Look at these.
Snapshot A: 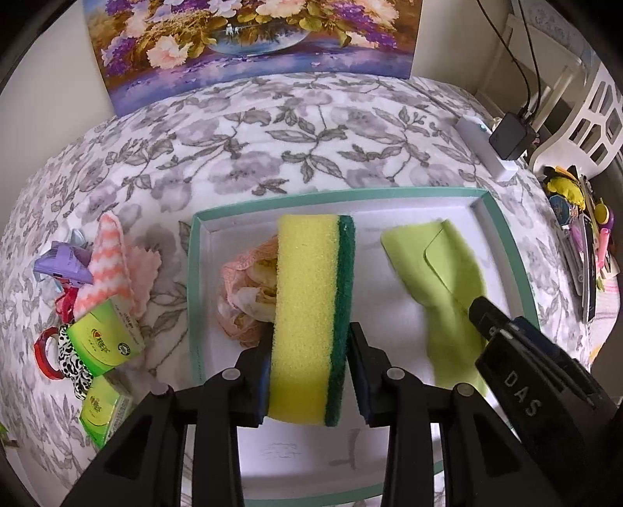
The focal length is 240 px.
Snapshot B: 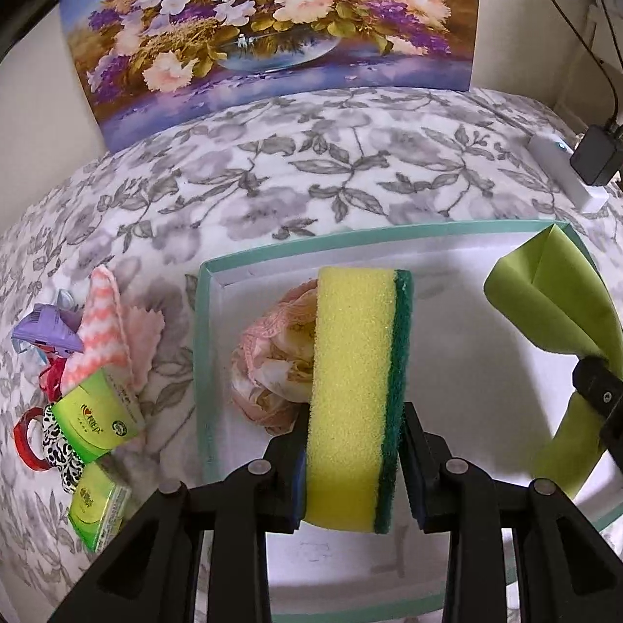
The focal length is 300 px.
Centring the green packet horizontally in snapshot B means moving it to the right.
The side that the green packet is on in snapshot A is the left.
